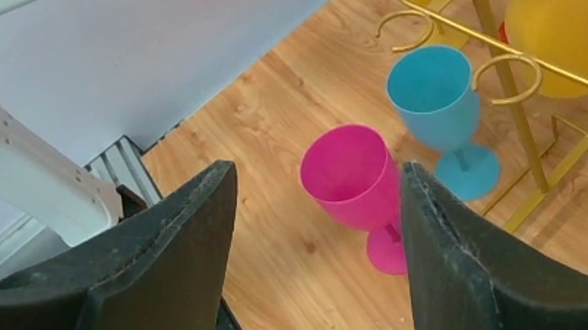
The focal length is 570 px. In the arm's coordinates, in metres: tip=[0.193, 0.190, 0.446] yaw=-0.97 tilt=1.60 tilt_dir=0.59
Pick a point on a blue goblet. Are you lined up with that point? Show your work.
Blue goblet: at (430, 92)
Going straight down, the gripper lands: below the image
Offset right in the image ≈ -0.017 m
Offset up in the image ≈ 0.313 m
Image right, in the arm's axes = (cos(yaw), sin(yaw)) = (cos(-0.97), sin(-0.97)) = (0.565, -0.825)
Image up, in the arm's axes = (-sin(yaw), cos(yaw)) = (0.825, 0.565)
Move = offset right × image right + offset up × image up = -0.017 × (0.565, -0.825) + 0.313 × (0.825, 0.565) = (0.249, 0.191) m
Goal = tip + move = (0.193, 0.190) + (0.249, 0.191) = (0.442, 0.381) m
Distance to move = √(0.249² + 0.191²) = 0.314 m
Lined up (within 0.02 m)? 0.314 ≥ 0.02, so no
